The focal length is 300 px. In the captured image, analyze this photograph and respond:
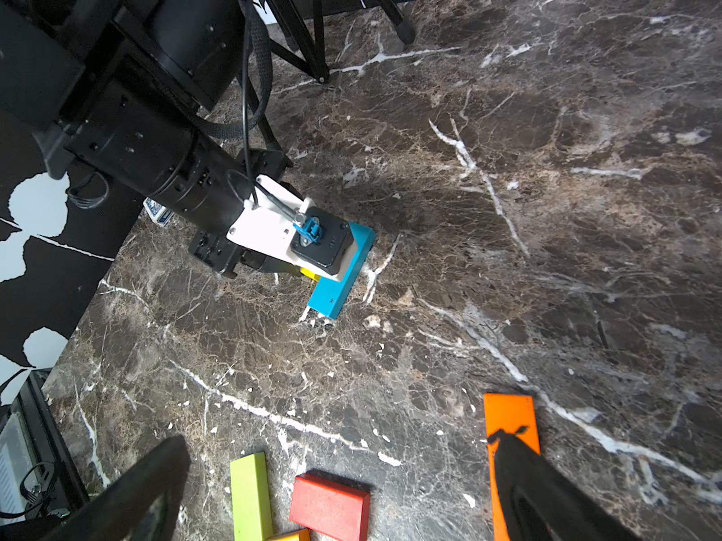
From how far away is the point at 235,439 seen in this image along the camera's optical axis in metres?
0.289

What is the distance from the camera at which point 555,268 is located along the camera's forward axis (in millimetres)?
238

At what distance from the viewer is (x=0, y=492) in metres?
0.406

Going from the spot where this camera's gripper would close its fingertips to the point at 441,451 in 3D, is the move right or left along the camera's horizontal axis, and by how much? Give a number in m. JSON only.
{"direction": "right", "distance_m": 0.065}

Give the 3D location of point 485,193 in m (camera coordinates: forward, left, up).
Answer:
(0.278, -0.108, 0.062)

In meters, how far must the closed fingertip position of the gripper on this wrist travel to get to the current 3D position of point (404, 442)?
0.162

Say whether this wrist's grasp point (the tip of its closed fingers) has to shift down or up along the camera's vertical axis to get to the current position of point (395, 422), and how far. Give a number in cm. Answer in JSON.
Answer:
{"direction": "down", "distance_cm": 6.0}

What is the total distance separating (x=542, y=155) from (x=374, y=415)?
0.806ft

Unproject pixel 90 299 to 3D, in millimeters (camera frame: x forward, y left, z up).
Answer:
(531, 516, -52)

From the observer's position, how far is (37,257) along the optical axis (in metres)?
0.456

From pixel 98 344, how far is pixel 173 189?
16.05 inches

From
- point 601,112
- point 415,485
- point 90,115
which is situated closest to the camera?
point 90,115

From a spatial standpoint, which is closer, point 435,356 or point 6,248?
point 435,356

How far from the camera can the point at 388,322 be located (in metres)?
0.271

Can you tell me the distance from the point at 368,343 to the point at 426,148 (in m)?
0.193

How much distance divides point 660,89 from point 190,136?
0.345 m

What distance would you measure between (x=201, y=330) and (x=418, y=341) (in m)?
0.265

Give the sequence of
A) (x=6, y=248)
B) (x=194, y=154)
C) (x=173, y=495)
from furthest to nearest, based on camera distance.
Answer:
(x=6, y=248), (x=194, y=154), (x=173, y=495)

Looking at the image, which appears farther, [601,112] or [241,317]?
[241,317]

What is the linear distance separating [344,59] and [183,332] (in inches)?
15.89

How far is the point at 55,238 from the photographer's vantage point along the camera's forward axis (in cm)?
46.9

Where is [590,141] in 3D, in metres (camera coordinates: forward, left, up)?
(0.260, -0.180, 0.095)

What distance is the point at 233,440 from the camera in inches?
11.38

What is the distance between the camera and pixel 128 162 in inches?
6.64

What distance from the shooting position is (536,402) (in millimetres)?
214

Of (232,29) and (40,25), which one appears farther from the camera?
(232,29)

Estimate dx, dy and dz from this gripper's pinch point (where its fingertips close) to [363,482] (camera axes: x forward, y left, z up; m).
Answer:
(0.141, -0.009, -0.102)
